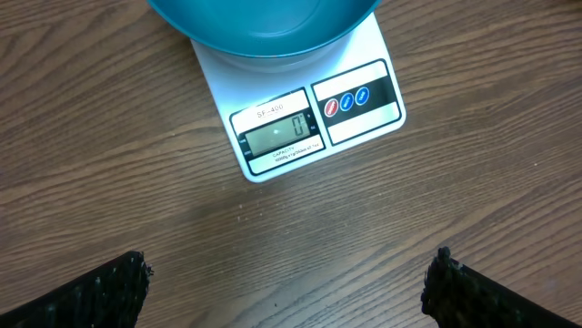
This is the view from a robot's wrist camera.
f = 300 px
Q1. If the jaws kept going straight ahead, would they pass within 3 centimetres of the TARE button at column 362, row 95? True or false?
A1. False

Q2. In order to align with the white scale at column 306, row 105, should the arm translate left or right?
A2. Right, I think.

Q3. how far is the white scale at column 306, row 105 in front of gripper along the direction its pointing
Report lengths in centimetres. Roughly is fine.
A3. Around 17 centimetres forward.

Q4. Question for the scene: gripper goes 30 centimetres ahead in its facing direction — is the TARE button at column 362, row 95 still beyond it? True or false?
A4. False

